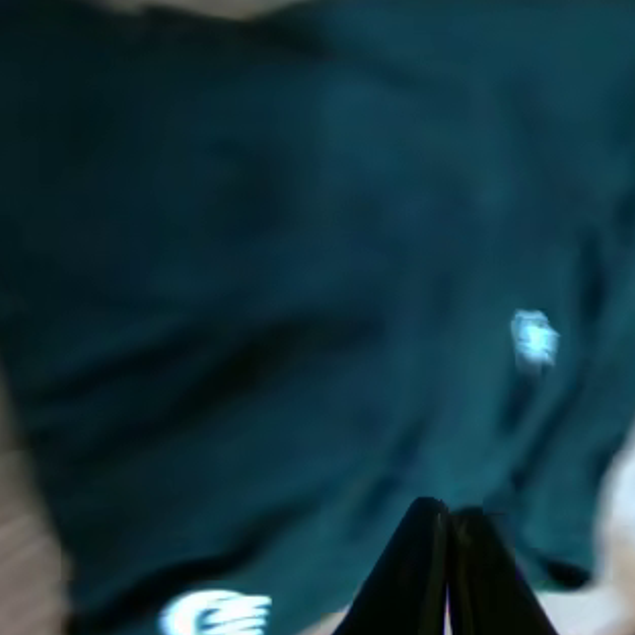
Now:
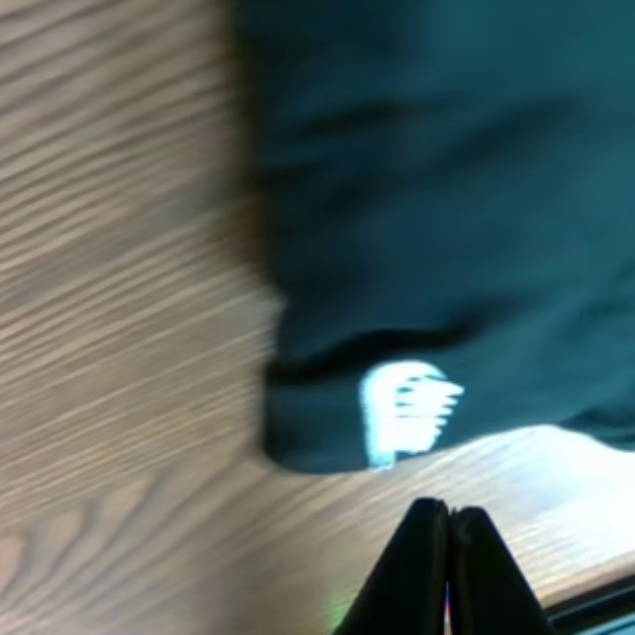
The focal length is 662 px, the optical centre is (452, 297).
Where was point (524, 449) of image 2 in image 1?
hidden
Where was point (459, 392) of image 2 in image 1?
[266, 601]
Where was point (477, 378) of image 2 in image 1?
[281, 583]
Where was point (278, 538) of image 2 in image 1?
out of view
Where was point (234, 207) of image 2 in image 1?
[25, 450]
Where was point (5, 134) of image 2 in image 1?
out of view
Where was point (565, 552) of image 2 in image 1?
out of view
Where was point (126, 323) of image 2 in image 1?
out of view
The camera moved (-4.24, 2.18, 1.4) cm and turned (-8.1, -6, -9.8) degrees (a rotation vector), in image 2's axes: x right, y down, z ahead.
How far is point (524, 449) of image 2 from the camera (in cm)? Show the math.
Same point in image 1: hidden, so can't triangulate
Estimated depth ≈ 27.3 cm
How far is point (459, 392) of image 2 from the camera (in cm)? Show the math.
Same point in image 1: (266, 601)
Lens distortion: small
With the camera's turn undone = (266, 601) rotated by (8.1, 6, 9.8) degrees = (308, 461)
Disparity in x = 308 - 459 = -151 px
Pixels from centre = 308 - 452 = -144 px
Depth = (focal length * move right - pixels from centre * move ahead) / disparity = (662 * (-4.24) - (-144) * 1.4) / (-151) = (-2806.88 - (-201.6)) / (-151) = -2605.28 / (-151) = 17.3 cm
